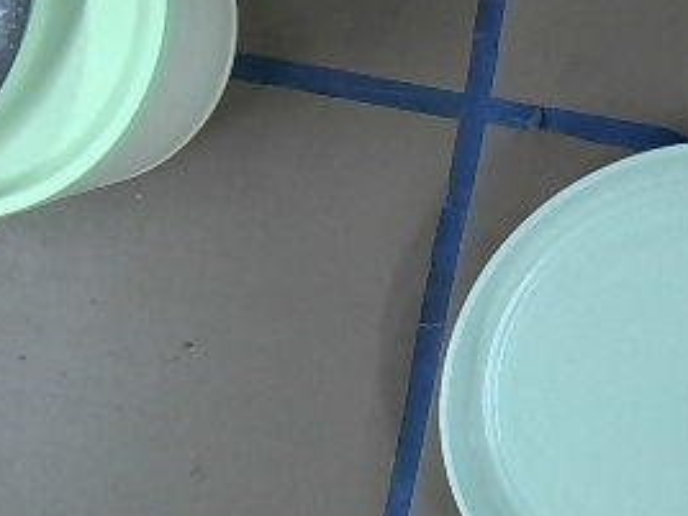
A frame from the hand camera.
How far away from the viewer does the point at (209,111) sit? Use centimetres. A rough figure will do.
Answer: 42 centimeters
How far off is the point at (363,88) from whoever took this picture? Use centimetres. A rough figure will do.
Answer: 46 centimeters
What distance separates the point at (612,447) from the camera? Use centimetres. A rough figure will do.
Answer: 46 centimeters
